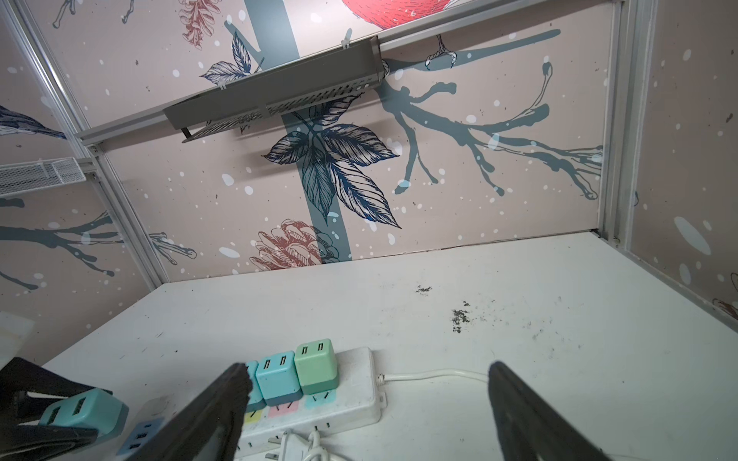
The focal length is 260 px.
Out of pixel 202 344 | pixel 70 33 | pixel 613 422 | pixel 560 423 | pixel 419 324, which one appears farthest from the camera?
pixel 70 33

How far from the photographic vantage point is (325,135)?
0.605 meters

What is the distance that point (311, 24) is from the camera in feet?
1.747

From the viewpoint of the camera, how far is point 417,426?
26.7 centimetres

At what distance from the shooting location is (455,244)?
0.626 m

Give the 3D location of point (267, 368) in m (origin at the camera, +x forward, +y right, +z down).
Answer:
(0.283, -0.110, 0.146)

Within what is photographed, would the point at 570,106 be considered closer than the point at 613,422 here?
No

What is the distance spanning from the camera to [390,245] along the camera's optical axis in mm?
660

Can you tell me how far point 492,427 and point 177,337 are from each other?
0.560 meters

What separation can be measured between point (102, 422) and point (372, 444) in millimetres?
245

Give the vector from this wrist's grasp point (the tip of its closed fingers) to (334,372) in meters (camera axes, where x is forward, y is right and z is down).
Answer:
(0.193, -0.036, 0.101)

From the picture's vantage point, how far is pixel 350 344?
39.0cm

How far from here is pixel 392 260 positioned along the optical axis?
593 mm

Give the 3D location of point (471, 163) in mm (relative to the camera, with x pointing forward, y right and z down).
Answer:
(562, 226, -128)

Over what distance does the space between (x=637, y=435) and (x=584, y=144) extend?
0.469m

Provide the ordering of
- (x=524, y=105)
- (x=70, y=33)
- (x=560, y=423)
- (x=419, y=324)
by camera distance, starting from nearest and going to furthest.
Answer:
(x=560, y=423) → (x=419, y=324) → (x=524, y=105) → (x=70, y=33)

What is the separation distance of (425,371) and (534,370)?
0.121 m

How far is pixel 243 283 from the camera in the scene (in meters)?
0.660

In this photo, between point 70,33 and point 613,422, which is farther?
point 70,33

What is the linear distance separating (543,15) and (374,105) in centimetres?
32.8

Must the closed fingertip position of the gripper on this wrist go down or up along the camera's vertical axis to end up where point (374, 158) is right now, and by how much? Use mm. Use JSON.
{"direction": "up", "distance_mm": 198}

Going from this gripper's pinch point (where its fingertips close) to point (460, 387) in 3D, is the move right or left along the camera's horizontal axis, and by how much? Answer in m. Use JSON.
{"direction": "right", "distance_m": 0.106}

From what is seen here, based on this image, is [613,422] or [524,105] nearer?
[613,422]

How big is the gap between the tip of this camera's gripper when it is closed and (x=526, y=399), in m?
0.051

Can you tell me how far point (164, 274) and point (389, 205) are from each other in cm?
75.2

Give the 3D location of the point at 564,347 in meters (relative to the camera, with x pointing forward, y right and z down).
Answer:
(0.309, 0.236, 0.135)

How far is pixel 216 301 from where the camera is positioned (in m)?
0.608
